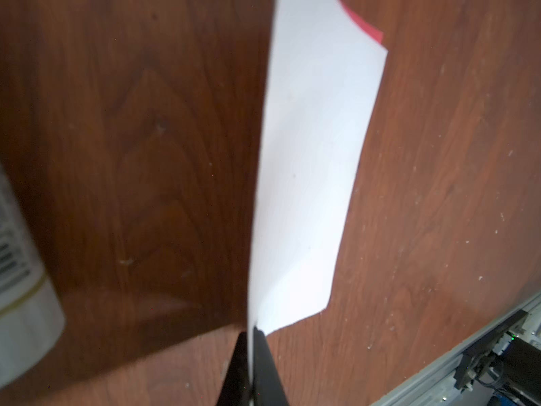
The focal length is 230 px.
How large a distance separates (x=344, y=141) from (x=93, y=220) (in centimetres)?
10.0

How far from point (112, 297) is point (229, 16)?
0.298ft

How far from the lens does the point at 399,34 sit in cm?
10.6

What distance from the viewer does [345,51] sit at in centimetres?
9.1

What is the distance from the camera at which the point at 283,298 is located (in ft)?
0.379

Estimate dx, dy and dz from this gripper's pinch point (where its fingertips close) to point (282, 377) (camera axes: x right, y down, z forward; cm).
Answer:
(1.6, 4.7, 4.8)

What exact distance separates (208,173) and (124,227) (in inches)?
1.23

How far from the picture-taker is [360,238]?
13.8 cm

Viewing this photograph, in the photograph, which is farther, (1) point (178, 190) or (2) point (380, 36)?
(2) point (380, 36)

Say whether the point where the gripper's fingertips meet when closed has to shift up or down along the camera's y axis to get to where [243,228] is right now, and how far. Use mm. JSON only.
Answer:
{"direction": "up", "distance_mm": 44}

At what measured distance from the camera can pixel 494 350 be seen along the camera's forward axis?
383 millimetres

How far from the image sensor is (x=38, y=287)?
0.161 ft

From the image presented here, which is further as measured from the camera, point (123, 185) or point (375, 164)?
point (375, 164)

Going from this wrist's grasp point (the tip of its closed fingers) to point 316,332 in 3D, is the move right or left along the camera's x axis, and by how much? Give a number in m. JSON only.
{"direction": "right", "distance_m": 0.037}

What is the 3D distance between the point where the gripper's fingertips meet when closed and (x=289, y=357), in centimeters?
6.0

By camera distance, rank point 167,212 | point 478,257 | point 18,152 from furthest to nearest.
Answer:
point 478,257 > point 167,212 > point 18,152

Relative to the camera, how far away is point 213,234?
0.085 meters

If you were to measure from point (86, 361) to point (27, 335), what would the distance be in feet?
0.124

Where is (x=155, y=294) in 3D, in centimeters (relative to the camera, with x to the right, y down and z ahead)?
(-4.3, 3.2, 8.0)

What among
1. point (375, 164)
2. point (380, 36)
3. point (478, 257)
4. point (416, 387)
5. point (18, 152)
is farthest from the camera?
point (416, 387)

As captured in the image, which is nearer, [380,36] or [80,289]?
[80,289]

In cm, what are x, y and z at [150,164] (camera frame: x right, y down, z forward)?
(-3.7, -1.1, 6.7)

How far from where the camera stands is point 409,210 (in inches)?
6.18

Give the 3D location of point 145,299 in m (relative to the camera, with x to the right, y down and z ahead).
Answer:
(-0.046, 0.033, 0.079)

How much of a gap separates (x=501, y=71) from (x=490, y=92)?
0.040ft

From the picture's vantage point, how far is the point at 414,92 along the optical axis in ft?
0.405

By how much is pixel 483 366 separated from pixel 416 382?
0.184 metres
